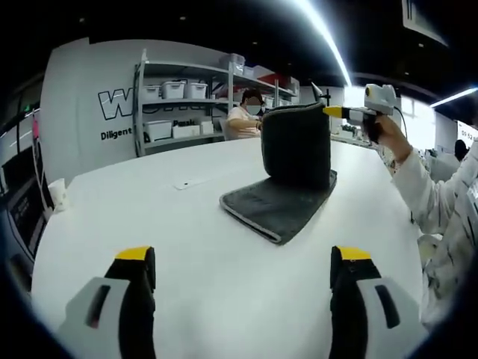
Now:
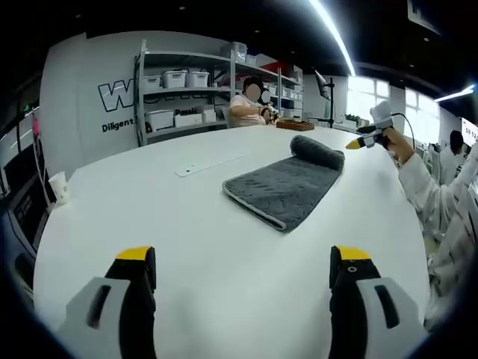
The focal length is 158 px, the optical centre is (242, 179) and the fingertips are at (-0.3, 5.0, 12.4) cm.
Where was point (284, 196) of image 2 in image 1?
[279, 210]
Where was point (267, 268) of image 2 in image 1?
[264, 279]
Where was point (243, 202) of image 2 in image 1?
[240, 215]
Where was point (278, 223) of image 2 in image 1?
[273, 236]
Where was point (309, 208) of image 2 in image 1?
[303, 221]
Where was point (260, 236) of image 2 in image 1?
[256, 249]
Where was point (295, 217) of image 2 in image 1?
[289, 230]
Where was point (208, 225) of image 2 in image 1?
[206, 237]
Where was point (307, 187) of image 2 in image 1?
[301, 201]
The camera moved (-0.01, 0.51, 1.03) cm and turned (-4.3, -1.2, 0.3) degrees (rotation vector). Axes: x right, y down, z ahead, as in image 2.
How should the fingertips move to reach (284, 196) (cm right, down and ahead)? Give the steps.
Match in image 1: (279, 210)
Lens distortion: small
With the camera's turn undone = (279, 210) rotated by (4.3, 1.2, -0.3) degrees = (282, 198)
Shift in x = 282 - 284 = -2 px, too small to triangulate
Depth by eye ≈ 28.7 cm
Right of the camera ≈ 7.8 cm
Down from the camera ≈ 3.2 cm
Offset = (right, down, depth) - fingertips = (7.8, 3.2, 28.7) - (-0.3, 5.0, 12.4) = (8.1, -1.8, 16.3) cm
Between the fingers? no
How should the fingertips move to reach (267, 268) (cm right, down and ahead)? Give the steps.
Match in image 1: (264, 279)
Lens distortion: too large to triangulate
Depth by eye ≈ 15.9 cm
Right of the camera ≈ 2.9 cm
Down from the camera ≈ 10.3 cm
Offset = (right, down, depth) - fingertips = (2.9, 10.3, 15.9) - (-0.3, 5.0, 12.4) = (3.2, 5.3, 3.5) cm
Between the fingers? no
